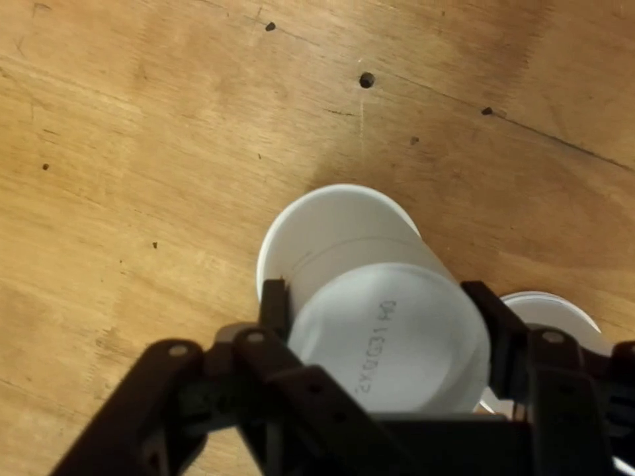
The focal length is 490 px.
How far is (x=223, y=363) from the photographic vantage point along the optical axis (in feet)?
0.386

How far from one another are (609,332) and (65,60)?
401 millimetres

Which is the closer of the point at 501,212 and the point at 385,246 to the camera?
the point at 385,246

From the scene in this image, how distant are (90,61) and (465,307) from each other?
29.0 cm

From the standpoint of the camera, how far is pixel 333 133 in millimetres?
316

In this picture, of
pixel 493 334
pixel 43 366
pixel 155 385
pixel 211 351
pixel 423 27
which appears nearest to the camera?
pixel 155 385

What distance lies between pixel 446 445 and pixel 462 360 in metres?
0.064

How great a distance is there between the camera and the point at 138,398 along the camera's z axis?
0.095 meters

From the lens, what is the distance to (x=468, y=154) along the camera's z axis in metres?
0.316

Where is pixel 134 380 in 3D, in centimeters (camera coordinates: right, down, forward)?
(-3.9, 3.0, 10.1)

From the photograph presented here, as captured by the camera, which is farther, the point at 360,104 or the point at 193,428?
the point at 360,104

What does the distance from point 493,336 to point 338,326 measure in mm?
44

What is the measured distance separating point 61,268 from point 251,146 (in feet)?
0.530

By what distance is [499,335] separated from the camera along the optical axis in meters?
0.138

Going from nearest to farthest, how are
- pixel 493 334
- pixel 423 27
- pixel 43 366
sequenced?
pixel 493 334 → pixel 423 27 → pixel 43 366

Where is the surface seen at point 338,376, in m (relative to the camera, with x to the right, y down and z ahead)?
(0.006, 0.043, 0.150)

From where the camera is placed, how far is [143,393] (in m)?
0.097

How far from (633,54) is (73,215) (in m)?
0.372

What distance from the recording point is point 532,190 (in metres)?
0.319

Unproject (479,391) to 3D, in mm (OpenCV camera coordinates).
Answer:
(50, 47, 153)

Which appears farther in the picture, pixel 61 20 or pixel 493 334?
pixel 61 20

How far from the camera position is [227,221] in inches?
12.85

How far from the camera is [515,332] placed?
13.3 cm
